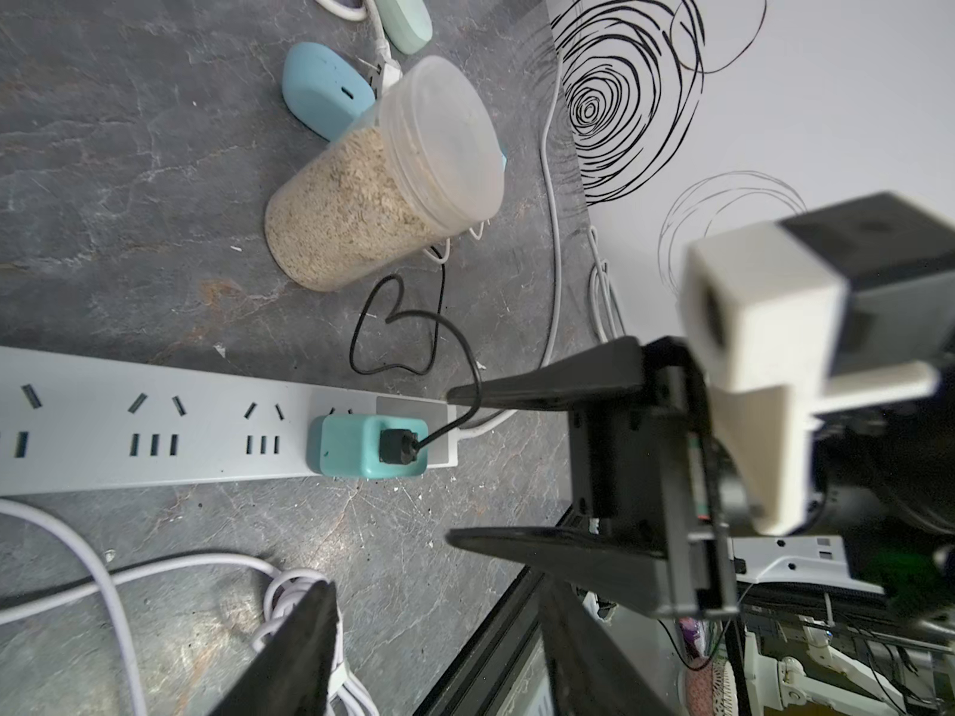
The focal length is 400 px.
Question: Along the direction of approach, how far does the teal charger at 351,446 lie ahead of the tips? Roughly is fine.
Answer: 8 centimetres

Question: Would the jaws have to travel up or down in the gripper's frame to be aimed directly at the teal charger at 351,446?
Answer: down

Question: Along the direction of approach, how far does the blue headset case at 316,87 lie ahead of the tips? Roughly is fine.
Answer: 21 centimetres

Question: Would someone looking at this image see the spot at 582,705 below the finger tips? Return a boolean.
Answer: true

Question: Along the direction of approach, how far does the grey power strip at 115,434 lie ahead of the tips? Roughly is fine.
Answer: 5 centimetres

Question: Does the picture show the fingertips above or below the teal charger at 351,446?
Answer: below

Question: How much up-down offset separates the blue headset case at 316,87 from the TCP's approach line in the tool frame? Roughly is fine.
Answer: 12 centimetres up

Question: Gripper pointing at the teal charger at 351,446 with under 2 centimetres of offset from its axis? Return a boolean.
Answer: false

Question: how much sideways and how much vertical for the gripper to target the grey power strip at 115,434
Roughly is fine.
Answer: 12 centimetres to the left, 0 centimetres up

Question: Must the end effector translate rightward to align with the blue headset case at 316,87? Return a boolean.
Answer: false

